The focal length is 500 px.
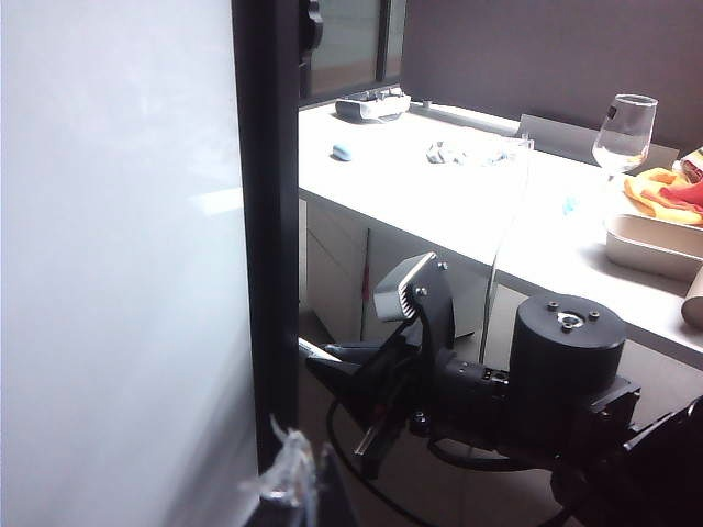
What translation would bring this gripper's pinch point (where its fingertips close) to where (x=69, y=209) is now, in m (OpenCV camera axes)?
(-0.124, -0.063, 0.135)

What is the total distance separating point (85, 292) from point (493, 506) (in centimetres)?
118.5

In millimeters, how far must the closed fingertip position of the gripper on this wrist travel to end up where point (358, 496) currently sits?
1223

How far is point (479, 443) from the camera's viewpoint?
34.3 centimetres

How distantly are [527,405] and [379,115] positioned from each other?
115.6 cm

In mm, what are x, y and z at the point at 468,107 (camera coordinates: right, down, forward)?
(298, -437, 1383)

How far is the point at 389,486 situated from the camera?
48.29 inches

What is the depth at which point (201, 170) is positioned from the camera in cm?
28.6

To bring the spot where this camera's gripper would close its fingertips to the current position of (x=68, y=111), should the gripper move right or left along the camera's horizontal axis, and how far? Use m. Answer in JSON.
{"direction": "left", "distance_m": 0.116}

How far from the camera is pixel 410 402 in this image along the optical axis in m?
0.354

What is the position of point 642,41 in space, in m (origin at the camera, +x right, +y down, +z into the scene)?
(0.605, -0.482, 1.077)

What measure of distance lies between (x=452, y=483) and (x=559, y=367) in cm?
107.3

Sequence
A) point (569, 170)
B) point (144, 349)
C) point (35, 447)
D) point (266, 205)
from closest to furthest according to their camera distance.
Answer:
1. point (35, 447)
2. point (144, 349)
3. point (266, 205)
4. point (569, 170)

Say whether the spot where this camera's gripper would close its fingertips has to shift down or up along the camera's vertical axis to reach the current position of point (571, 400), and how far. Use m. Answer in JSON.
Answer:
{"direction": "down", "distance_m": 0.042}

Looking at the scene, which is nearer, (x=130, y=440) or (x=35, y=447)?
(x=35, y=447)

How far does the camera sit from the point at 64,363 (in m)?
0.254

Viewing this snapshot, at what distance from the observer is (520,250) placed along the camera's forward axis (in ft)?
2.575

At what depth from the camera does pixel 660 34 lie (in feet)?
3.449

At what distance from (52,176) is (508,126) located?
129.2 centimetres

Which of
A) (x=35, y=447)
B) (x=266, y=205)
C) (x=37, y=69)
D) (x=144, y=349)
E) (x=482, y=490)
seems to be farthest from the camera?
(x=482, y=490)

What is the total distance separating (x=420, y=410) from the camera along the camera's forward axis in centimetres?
35.6

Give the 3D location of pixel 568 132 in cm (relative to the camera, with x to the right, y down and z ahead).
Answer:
(50.4, -32.2, 121.6)

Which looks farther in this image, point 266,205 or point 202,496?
point 202,496

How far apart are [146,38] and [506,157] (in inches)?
40.81

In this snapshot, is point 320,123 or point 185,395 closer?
point 185,395

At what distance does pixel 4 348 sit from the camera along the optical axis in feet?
0.741

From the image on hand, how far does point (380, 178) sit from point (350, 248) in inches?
15.68
